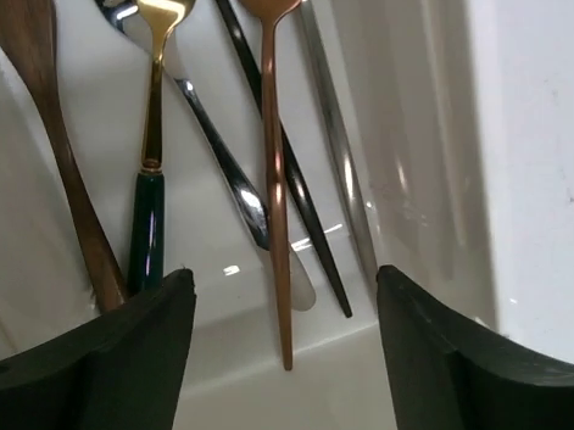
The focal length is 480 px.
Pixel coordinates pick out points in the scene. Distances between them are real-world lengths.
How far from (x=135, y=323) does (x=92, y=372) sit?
21 millimetres

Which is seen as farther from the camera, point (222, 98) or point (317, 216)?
point (317, 216)

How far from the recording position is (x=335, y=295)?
228 millimetres

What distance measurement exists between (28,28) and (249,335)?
152 millimetres

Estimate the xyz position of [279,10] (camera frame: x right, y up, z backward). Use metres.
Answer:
(-0.003, 0.072, -0.169)

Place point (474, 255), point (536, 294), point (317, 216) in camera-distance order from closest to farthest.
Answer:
1. point (474, 255)
2. point (317, 216)
3. point (536, 294)

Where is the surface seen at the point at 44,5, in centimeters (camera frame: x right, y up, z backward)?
(-8.1, 7.0, -16.2)

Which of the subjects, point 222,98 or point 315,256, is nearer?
point 222,98

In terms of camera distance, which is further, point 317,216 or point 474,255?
point 317,216

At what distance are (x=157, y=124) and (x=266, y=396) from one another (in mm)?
134

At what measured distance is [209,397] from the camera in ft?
0.76

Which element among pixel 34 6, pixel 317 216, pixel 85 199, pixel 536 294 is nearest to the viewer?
pixel 34 6

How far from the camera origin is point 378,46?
155 millimetres

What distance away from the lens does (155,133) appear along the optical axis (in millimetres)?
181

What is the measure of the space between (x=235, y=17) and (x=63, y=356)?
0.435 ft

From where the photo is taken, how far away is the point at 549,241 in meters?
0.25

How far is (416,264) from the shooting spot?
0.632ft

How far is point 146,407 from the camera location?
0.10 m

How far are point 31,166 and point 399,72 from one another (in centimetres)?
13.4

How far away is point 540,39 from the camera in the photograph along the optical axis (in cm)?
20.8

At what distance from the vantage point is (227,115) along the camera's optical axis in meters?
0.19

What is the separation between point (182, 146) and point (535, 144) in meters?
0.16

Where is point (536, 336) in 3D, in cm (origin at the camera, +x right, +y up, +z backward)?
(14.3, -7.0, -26.9)
